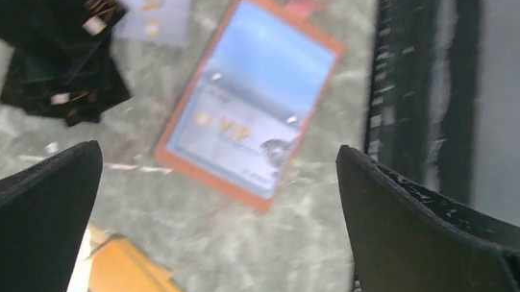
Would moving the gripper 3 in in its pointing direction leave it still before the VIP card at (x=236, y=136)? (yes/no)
yes
